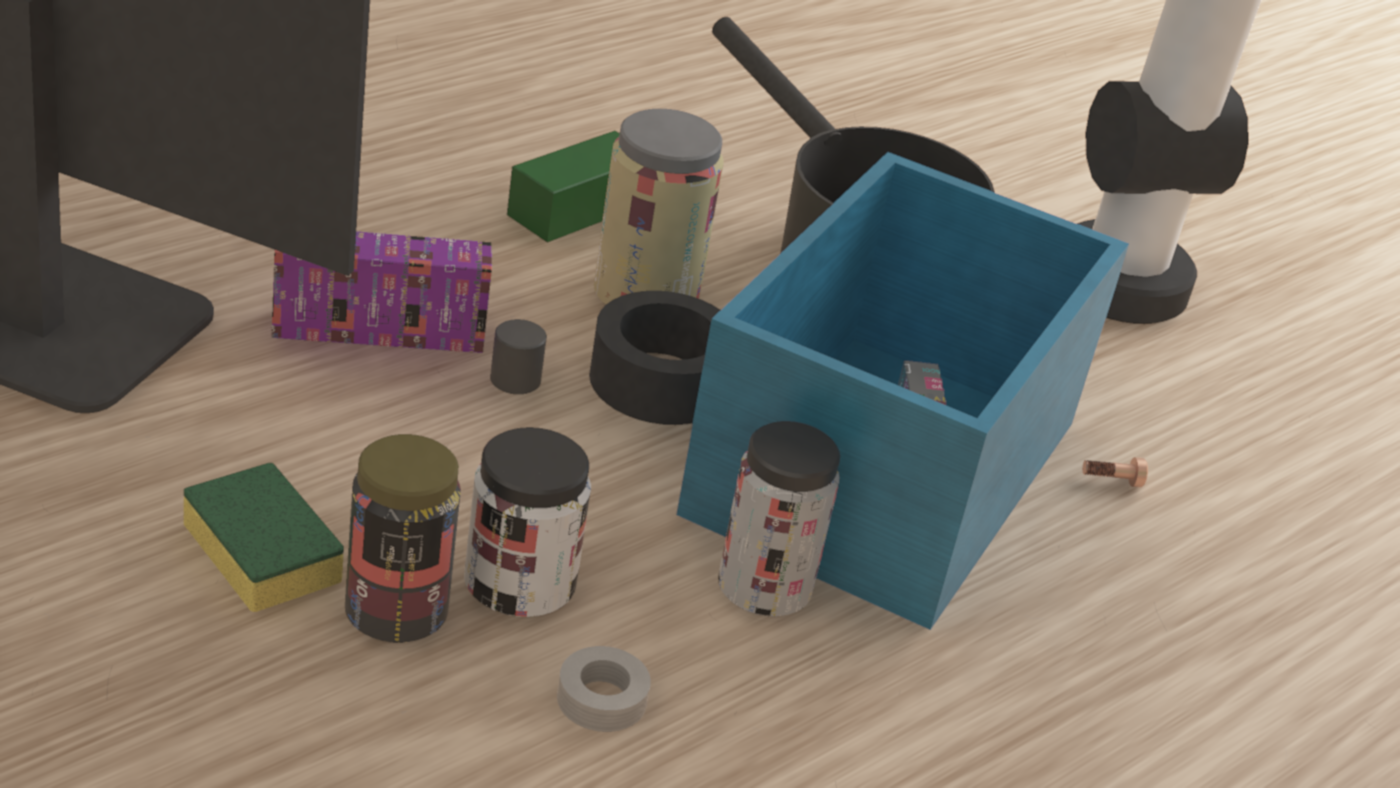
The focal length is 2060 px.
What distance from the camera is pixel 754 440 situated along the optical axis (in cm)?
134.4

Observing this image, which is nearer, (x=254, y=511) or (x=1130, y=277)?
(x=254, y=511)

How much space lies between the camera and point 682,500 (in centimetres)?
146.0

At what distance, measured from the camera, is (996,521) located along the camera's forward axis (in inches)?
58.38

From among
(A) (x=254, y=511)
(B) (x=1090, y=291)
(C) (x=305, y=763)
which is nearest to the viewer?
(C) (x=305, y=763)

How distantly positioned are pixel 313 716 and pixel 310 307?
402 mm

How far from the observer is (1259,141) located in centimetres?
210.1

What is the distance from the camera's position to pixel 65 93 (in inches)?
55.85

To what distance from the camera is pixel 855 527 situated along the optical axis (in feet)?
4.583

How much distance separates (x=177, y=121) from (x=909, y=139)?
2.206 feet

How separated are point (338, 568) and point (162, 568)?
11.5 centimetres

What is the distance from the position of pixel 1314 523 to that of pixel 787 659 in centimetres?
47.1

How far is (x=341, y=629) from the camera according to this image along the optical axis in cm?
132.3

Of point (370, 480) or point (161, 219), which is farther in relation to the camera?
point (161, 219)

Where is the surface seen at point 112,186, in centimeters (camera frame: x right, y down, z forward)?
(-41.3, -14.6, 144.6)

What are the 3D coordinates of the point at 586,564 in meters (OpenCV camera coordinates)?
(-0.078, 0.117, 1.411)

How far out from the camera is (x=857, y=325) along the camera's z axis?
1675mm

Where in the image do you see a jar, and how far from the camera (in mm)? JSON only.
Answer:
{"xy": [527, 522], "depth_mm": 1303}
